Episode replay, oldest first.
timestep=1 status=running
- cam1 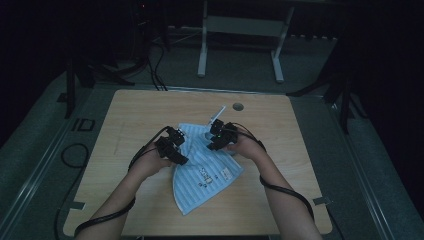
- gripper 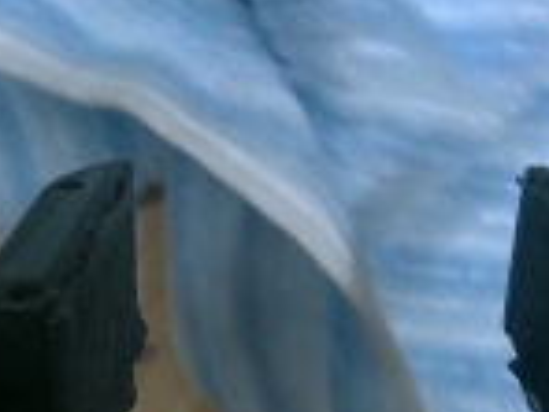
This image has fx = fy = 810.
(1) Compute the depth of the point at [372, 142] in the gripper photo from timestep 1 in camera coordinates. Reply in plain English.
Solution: About 14.6 centimeters from the camera.
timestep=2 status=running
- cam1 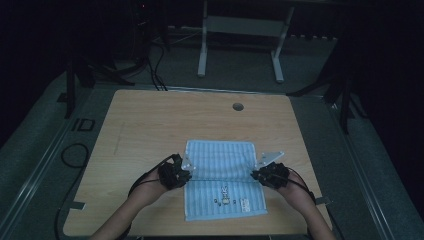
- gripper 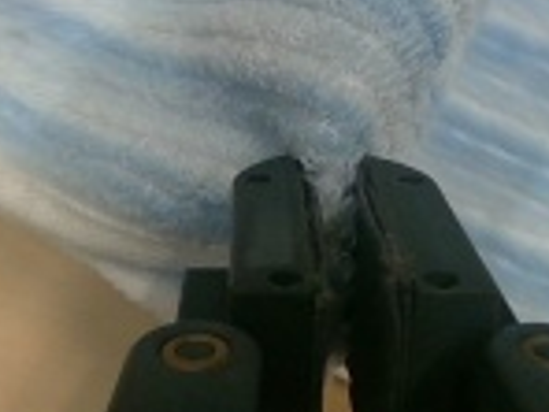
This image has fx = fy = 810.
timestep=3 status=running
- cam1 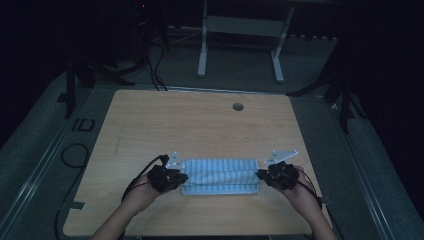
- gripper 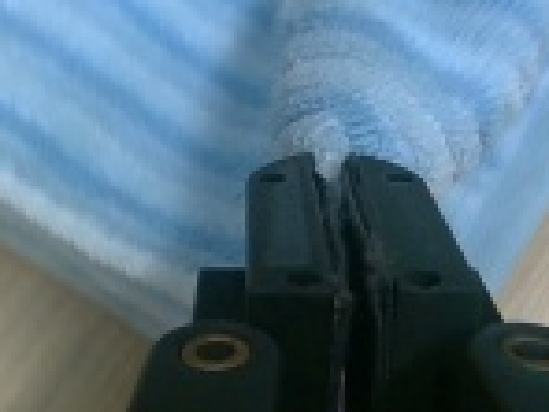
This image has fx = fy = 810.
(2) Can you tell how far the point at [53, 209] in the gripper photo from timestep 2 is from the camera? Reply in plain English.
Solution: The depth is 15.7 centimeters.
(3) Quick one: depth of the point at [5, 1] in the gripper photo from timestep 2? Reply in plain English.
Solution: 17.1 centimeters or so.
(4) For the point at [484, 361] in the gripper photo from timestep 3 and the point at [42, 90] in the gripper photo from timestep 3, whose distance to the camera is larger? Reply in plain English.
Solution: The point at [42, 90] in the gripper photo from timestep 3 is farther.
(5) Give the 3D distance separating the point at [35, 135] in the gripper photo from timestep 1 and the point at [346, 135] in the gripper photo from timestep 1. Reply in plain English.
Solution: That's roughly 6.2 centimeters.
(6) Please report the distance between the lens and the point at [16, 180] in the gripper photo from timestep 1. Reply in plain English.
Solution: The point at [16, 180] in the gripper photo from timestep 1 sits about 15.9 centimeters away.
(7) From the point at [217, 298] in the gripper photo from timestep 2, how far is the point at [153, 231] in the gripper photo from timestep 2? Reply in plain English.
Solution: Estimated: 6.1 centimeters.
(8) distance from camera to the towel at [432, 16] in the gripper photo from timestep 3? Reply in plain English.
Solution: The camera is 16.8 centimeters from the towel at [432, 16] in the gripper photo from timestep 3.
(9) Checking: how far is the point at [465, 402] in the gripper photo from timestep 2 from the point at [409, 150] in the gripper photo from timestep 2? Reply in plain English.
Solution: Estimated: 7.5 centimeters.
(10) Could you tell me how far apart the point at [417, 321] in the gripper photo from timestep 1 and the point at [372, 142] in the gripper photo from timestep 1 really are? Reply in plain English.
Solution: It's about 3.7 centimeters.
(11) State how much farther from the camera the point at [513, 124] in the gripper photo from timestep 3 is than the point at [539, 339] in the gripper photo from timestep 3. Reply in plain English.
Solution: 10.6 centimeters more distance.
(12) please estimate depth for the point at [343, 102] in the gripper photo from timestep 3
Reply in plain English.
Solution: About 15.0 centimeters from the camera.
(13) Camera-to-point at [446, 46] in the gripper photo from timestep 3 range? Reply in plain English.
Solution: I'd estimate 16.5 centimeters.
